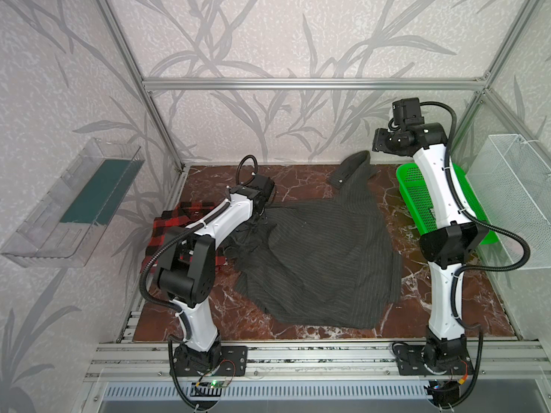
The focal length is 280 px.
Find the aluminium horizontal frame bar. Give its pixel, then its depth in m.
(150, 86), 0.967 m
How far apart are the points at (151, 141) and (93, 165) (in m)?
0.326
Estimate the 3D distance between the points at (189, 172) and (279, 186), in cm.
41.4
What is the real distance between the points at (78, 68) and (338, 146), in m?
0.917
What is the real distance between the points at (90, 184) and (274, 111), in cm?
65.1
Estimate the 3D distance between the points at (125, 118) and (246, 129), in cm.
42.9
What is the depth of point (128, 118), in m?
0.930
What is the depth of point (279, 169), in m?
1.235
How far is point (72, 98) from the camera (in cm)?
70.1
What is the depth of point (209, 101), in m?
1.052
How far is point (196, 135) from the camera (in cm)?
117.5
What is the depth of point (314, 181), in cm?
119.6
